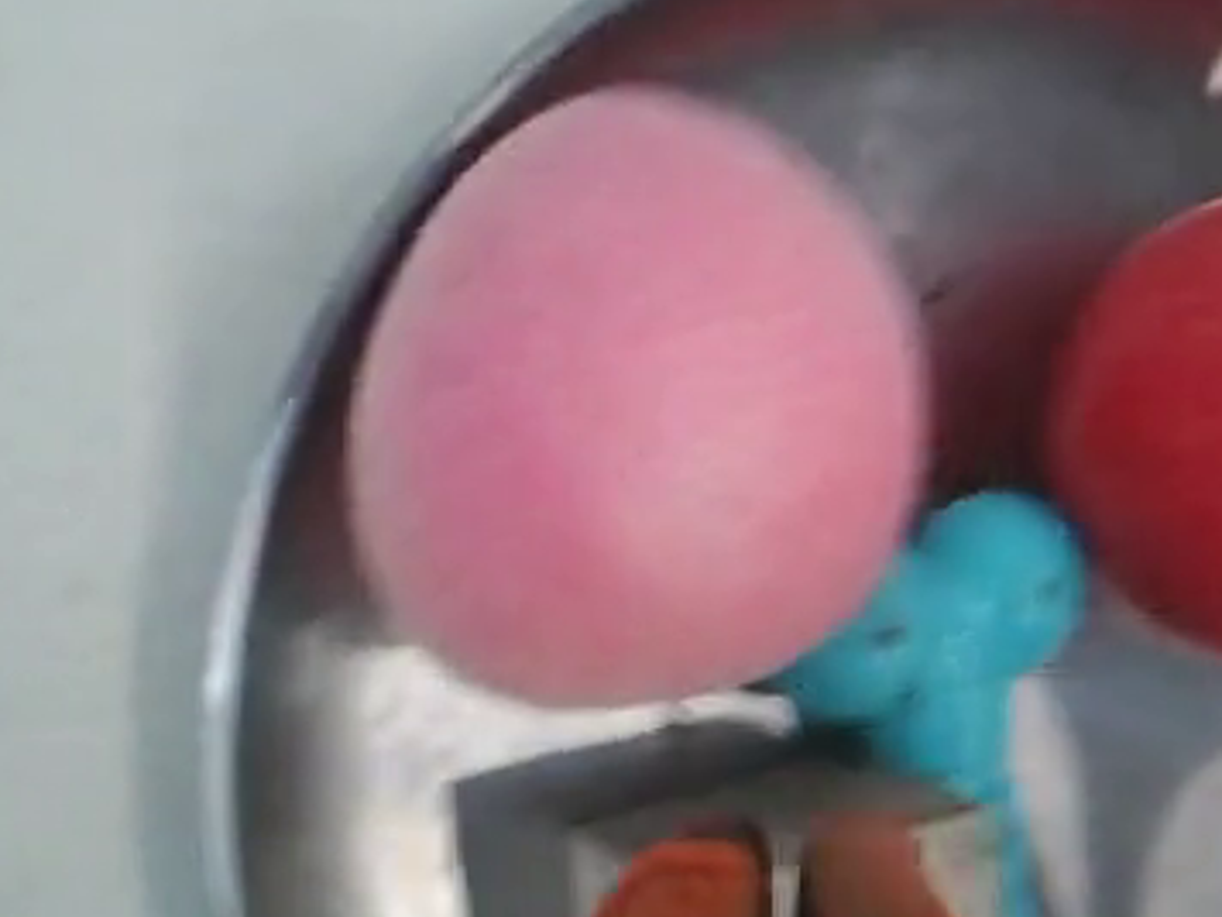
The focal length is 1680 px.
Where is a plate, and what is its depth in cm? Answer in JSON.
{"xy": [1024, 66], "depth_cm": 29.9}
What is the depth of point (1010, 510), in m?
0.287
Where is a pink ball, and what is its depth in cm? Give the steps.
Location: (640, 424)
Endpoints: (638, 87), (638, 698)
Span in pixels = 698 - 87 = 611 px
True span ≈ 8.1 cm
Depth = focal length · true span / span in pixels = 1680 · 8.1 / 611 = 22.3 cm
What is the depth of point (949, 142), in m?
0.297
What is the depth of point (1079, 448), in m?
0.290
